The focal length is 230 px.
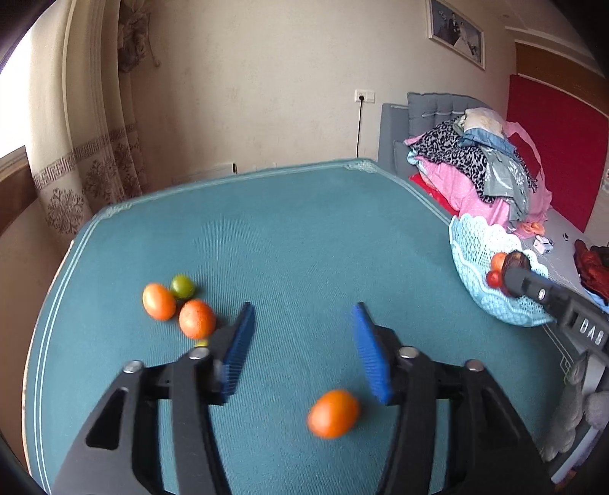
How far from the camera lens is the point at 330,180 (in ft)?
1.684

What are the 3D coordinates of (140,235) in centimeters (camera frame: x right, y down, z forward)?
(-28.6, -2.4, 34.2)

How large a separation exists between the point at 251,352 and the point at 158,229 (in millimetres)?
287

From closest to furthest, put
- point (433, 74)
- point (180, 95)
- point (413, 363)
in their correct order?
point (413, 363) < point (180, 95) < point (433, 74)

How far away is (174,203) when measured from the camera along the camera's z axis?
1.417ft

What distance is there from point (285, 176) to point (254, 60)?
3.679ft

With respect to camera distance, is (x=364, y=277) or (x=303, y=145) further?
(x=303, y=145)

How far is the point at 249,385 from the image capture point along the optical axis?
0.604ft

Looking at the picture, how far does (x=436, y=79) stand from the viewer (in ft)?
4.691

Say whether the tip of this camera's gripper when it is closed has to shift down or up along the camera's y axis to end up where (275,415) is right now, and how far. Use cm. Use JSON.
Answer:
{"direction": "down", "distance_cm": 10.8}

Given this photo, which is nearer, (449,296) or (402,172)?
(449,296)

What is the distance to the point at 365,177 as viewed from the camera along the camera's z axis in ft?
1.740

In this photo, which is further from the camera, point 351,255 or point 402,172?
point 402,172

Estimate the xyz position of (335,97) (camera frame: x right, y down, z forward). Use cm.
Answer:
(23.4, -104.8, 135.4)

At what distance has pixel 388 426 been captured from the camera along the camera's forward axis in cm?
15.1

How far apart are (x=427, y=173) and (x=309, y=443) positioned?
5.320 ft

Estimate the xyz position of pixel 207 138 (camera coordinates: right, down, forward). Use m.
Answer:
(-0.582, -0.686, 1.238)

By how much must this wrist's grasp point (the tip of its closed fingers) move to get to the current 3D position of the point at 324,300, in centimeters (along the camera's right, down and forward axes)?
(2.6, 2.4, 13.3)

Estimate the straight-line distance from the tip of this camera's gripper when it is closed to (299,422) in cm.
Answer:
11.6

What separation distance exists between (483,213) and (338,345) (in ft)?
4.047

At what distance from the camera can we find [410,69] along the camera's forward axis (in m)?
1.333

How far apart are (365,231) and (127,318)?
0.365 metres

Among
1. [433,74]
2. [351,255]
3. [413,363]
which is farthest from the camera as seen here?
[433,74]

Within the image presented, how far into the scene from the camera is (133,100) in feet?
2.910

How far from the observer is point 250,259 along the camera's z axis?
31.3 centimetres

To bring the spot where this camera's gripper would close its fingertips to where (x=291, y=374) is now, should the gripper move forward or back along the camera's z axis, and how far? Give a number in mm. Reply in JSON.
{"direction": "forward", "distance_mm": 65}

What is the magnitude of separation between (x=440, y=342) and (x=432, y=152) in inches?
61.26
